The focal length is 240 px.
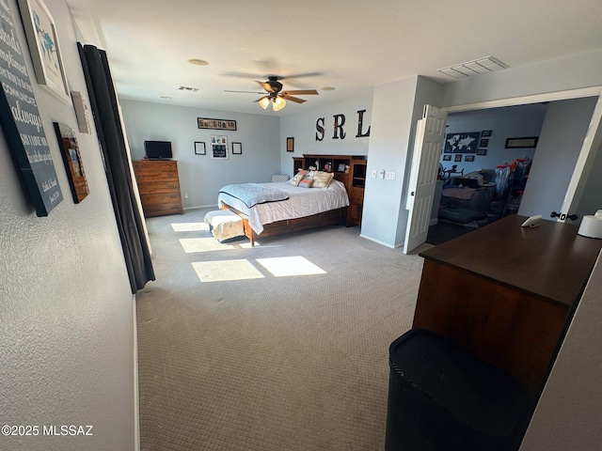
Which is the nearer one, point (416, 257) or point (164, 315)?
point (164, 315)

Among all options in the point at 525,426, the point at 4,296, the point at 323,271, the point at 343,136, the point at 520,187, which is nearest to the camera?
the point at 4,296

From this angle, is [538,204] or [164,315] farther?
[538,204]

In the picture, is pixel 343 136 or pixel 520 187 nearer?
pixel 343 136

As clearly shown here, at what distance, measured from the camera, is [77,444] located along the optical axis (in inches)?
23.3

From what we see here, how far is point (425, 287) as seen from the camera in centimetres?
137

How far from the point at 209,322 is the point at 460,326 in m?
1.88

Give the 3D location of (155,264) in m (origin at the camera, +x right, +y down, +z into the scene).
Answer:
(-1.91, 0.51, 3.16)

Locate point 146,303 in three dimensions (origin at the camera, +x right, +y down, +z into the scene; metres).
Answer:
(-1.50, 0.76, 2.34)

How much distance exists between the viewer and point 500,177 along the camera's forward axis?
20.8 feet

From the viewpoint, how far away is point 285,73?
310 cm

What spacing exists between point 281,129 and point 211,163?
87.0 inches

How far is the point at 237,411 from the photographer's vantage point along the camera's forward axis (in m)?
1.40

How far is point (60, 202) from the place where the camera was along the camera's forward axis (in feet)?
2.41

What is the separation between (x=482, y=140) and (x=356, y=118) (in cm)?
509

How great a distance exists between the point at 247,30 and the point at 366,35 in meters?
1.00

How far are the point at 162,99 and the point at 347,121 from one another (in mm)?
3696

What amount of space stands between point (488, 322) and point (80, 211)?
191 centimetres

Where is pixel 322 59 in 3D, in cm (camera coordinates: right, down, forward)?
(23, -179, 260)

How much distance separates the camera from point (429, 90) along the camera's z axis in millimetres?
3283

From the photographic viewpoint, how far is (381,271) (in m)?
3.08

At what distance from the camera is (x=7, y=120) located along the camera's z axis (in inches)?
18.3

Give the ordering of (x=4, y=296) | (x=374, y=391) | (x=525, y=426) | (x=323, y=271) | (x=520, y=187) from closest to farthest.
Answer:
(x=4, y=296) < (x=525, y=426) < (x=374, y=391) < (x=323, y=271) < (x=520, y=187)
